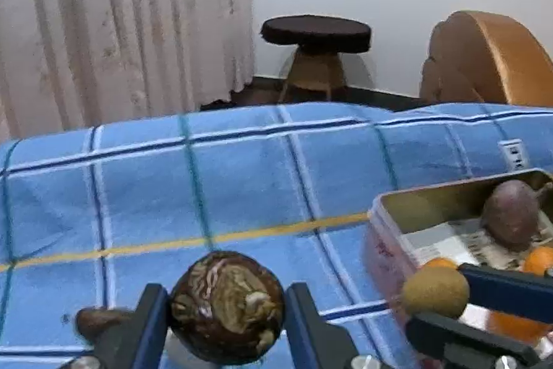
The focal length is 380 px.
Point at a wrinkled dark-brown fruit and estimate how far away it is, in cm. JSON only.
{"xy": [228, 304], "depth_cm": 11.0}
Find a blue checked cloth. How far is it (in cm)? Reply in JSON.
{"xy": [77, 218], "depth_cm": 27.0}
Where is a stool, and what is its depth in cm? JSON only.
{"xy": [321, 39], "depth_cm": 171.6}
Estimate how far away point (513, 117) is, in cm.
31.0
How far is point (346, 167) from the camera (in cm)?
28.3
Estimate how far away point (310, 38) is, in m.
1.727
